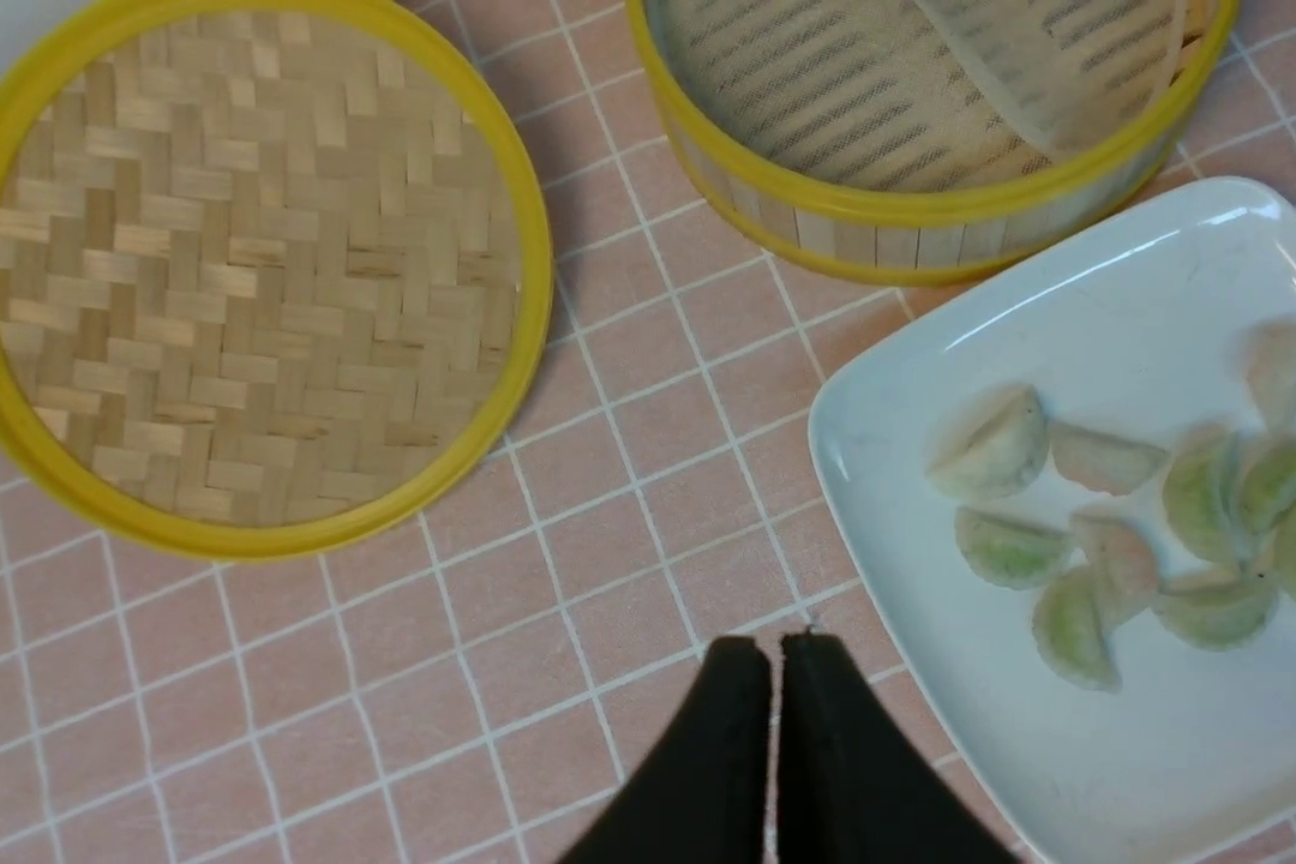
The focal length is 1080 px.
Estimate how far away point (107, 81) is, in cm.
48.8
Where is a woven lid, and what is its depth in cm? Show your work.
Position in the image: (257, 268)
Opposite edges: (38, 418), (471, 115)
Apparent size = sqrt((471 - 38)^2 + (418 - 115)^2) = 528 px
Physical size: about 23.3 cm
Depth = focal length * physical size / apparent size = 1080 * 23.3 / 528 = 47.7 cm
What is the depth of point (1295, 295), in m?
0.463
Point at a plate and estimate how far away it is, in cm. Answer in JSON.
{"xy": [1137, 775], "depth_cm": 42.2}
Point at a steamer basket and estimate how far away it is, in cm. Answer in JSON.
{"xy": [881, 238], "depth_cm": 45.0}
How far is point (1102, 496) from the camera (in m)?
0.449
